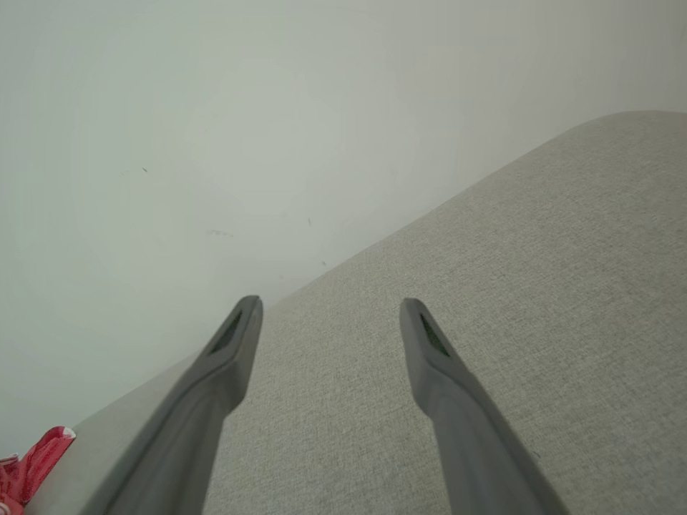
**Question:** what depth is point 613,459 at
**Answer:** Looks like 14.7 centimetres.

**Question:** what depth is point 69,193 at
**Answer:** Looks like 60.6 centimetres.

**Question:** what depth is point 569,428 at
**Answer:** Looks like 16.4 centimetres.

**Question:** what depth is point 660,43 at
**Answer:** Looks like 58.1 centimetres.

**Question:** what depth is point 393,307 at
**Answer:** Looks like 29.5 centimetres.

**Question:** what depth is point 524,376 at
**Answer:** Looks like 19.3 centimetres.

